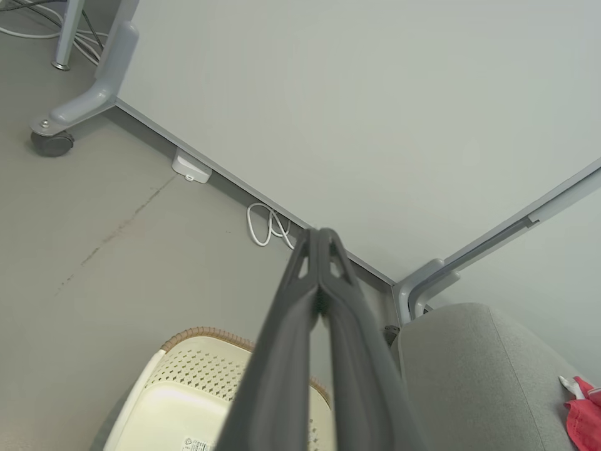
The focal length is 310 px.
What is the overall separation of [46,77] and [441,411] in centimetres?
110.6

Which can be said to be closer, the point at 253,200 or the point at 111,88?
the point at 111,88

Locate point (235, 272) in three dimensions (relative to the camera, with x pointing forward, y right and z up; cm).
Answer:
(71.4, -14.5, -10.7)

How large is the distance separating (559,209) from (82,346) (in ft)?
3.41

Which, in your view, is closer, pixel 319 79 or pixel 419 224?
pixel 319 79

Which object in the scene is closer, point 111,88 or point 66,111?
point 66,111

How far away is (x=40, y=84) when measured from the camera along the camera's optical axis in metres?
0.71

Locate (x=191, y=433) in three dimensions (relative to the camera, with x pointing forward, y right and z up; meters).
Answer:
(0.465, -0.159, -0.306)

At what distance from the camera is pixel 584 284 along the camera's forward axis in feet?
2.80

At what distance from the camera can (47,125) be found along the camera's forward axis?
1.889 feet

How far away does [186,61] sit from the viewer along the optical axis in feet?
2.11

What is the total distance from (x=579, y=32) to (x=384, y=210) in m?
0.53

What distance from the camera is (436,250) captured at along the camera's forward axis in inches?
34.00

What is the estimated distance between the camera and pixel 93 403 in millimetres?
435

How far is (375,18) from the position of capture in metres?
0.54

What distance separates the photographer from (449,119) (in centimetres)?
63.5

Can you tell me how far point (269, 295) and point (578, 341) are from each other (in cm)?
115.5

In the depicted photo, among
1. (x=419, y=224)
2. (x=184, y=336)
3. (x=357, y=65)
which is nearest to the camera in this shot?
(x=184, y=336)

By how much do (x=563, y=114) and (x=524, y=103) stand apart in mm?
95

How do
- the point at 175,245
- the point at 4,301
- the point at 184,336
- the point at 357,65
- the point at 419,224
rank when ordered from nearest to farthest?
the point at 184,336
the point at 4,301
the point at 357,65
the point at 175,245
the point at 419,224

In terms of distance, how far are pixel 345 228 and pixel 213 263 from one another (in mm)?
363

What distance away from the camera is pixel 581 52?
515 mm

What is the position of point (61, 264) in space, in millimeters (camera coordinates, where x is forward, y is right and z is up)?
(516, -383, -63)
